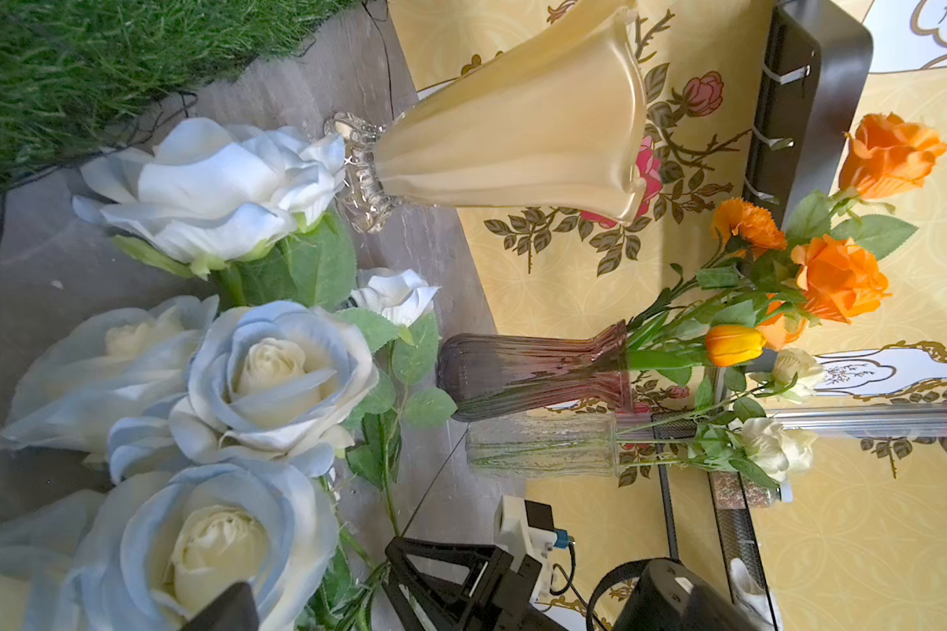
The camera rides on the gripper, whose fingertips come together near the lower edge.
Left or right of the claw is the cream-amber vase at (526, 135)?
right
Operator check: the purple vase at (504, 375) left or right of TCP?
right
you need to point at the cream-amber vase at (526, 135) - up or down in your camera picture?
up
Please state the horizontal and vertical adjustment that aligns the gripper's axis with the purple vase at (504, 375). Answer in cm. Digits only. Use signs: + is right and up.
(5.0, -15.1)
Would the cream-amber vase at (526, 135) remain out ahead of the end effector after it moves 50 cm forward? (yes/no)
No.
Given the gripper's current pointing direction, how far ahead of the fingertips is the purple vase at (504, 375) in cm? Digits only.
37.9
